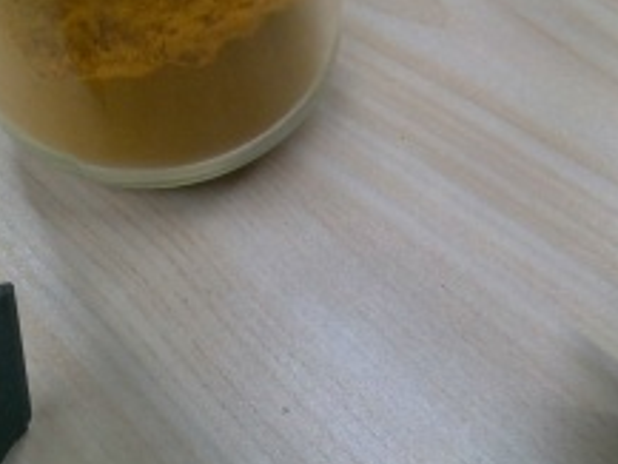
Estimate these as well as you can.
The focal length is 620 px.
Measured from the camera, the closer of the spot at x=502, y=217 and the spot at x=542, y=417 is the spot at x=542, y=417.
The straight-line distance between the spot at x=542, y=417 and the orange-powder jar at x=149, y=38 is 4 inches.
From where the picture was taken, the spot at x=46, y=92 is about 5 inches away.
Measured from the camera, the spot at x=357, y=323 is 6 inches away.
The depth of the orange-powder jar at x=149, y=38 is 5 inches.
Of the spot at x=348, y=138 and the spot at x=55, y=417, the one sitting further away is the spot at x=348, y=138.
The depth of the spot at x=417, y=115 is 7 inches.
